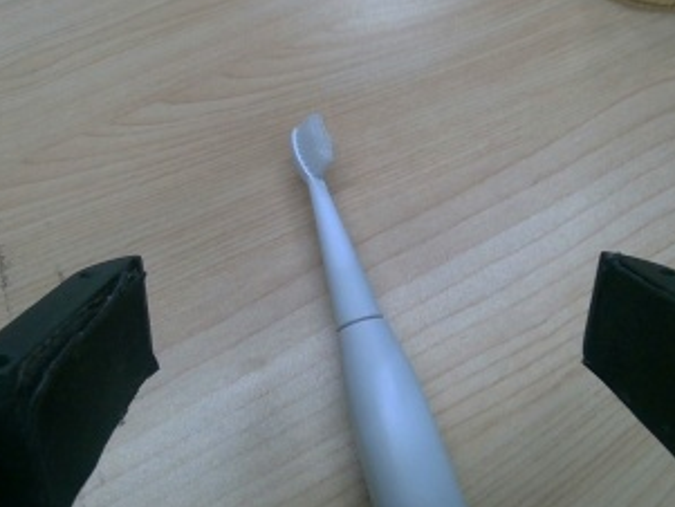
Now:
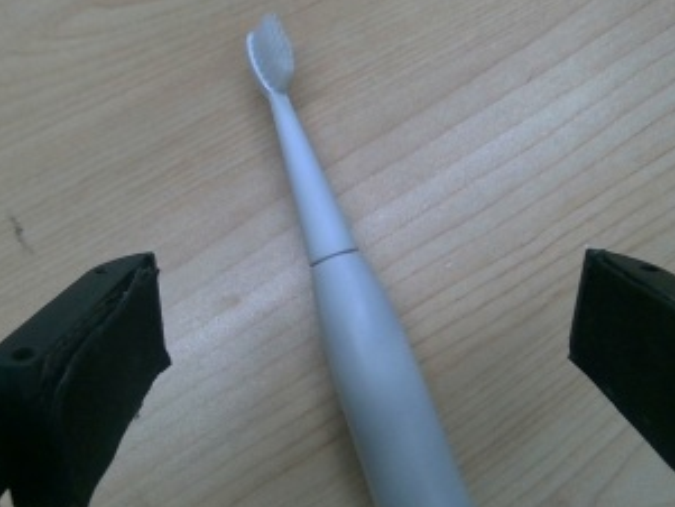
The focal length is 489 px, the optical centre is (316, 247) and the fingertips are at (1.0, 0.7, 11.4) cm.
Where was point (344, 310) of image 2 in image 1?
[368, 370]
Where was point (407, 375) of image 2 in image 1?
[425, 429]
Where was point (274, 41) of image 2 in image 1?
[317, 135]
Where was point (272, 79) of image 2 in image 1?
[312, 166]
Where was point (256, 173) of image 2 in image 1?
[290, 248]
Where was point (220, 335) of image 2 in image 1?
[245, 395]
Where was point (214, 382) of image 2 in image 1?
[233, 443]
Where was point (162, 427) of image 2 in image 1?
[177, 487]
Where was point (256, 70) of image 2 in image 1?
[298, 158]
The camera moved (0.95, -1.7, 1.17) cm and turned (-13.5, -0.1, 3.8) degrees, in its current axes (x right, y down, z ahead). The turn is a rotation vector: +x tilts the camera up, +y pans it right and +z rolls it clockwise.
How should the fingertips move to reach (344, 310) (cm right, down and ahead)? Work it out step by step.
Same point in image 1: (368, 370)
Lens distortion: small
Without the rotation = (368, 370) rotated by (13.5, 0.1, -3.8) degrees = (371, 249)
Disparity in y = 249 - 310 = -61 px
Pixels from centre = 249 - 247 = 2 px
Depth = (focal length * move down - pixels from centre * move ahead) / disparity = (489 * (-1.7) - 2 * 1.17) / (-61) = (-831.3 - 2.34) / (-61) = -833.64 / (-61) = 13.7 cm
Right of the camera = (x - centre x) * depth / focal length = (344 - 316) * 13.7 / 489 = 0.8 cm
Down from the camera = (y - centre y) * depth / focal length = (310 - 247) * 13.7 / 489 = 1.8 cm
From the fingertips = (right, down, depth) - fingertips = (0.8, 1.8, 13.7) - (1.0, 0.7, 11.4) = (-0.2, 1.1, 2.3) cm
Between the fingers? no
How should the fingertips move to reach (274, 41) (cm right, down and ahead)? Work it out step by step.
Same point in image 1: (317, 135)
Lens distortion: small
Without the rotation = (317, 135) rotated by (13.5, 0.1, -3.8) degrees = (306, 5)
Disparity in y = 5 - 41 = -36 px
Pixels from centre = 5 - 247 = -242 px
Depth = (focal length * move down - pixels from centre * move ahead) / disparity = (489 * (-1.7) - (-242) * 1.17) / (-36) = (-831.3 - (-283.14)) / (-36) = -548.16 / (-36) = 15.2 cm
Right of the camera = (x - centre x) * depth / focal length = (274 - 316) * 15.2 / 489 = -1.3 cm
Down from the camera = (y - centre y) * depth / focal length = (41 - 247) * 15.2 / 489 = -6.4 cm
From the fingertips = (right, down, depth) - fingertips = (-1.3, -6.4, 15.2) - (1.0, 0.7, 11.4) = (-2.3, -7.1, 3.8) cm
Between the fingers? no
